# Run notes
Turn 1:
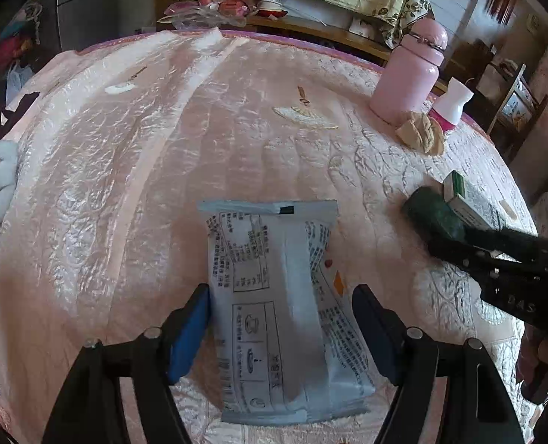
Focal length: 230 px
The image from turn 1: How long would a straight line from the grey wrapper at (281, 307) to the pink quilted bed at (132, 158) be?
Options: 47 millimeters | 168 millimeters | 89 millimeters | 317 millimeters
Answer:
168 millimeters
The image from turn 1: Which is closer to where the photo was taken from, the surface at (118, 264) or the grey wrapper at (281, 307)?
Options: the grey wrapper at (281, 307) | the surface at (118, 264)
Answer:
the grey wrapper at (281, 307)
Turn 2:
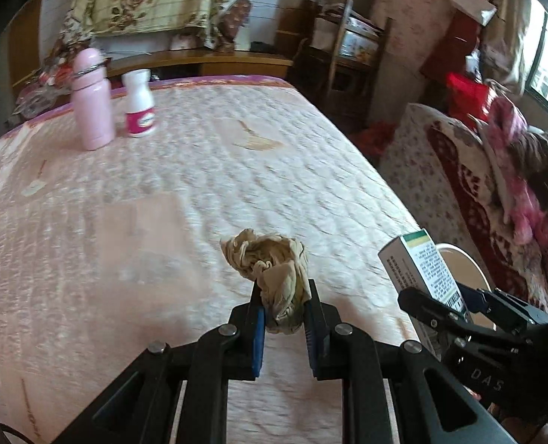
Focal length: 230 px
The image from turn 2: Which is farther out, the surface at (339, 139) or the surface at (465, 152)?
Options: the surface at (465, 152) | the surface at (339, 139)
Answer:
the surface at (465, 152)
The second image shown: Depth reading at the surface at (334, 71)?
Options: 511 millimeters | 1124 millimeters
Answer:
1124 millimeters
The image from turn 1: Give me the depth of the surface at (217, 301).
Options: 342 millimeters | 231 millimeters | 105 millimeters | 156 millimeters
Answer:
105 millimeters
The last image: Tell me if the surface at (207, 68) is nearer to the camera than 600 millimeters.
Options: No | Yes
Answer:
No
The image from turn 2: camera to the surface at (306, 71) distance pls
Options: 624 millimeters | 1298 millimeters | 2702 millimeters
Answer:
1298 millimeters
